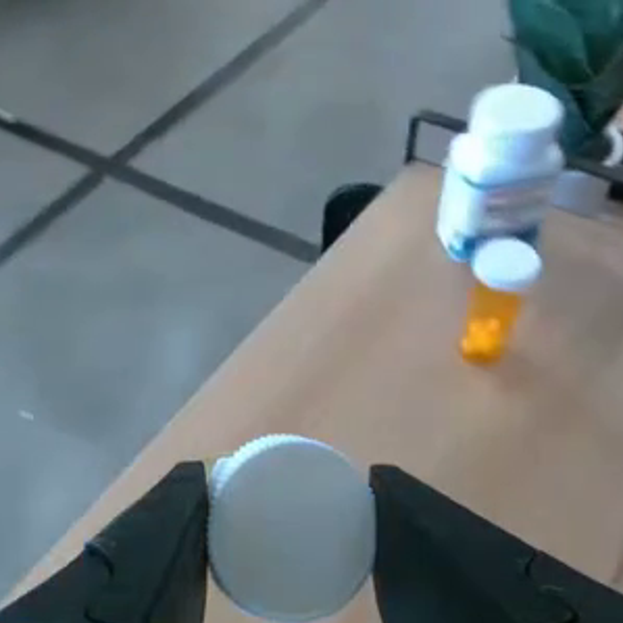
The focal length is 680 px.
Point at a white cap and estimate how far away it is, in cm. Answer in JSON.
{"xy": [288, 528], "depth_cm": 9.1}
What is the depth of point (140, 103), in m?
2.345
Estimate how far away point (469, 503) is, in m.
0.291
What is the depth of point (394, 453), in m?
0.309
